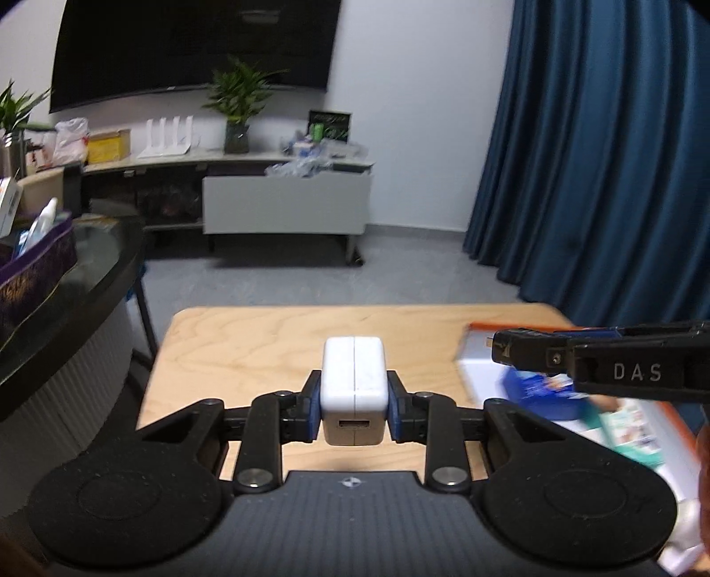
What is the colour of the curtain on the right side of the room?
Dark blue.
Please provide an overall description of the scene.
A black gripper holds a small white block-shaped object with a port on its end above a light wooden tabletop. A tray containing assorted items and a black arm-like part lie to the right, while a dark round-edged table stands to the left. In the background there are a low cabinet bearing plants and other items, a large dark screen on the wall and a long curtain.
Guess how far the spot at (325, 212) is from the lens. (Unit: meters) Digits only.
1.206
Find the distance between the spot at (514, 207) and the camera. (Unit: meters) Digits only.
1.529
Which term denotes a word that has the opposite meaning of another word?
An antonym.
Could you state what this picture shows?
The picture shows a black gripper grasping a small white object in an indoor room with a wooden table, a cabinet, a wall-mounted screen and a curtain.
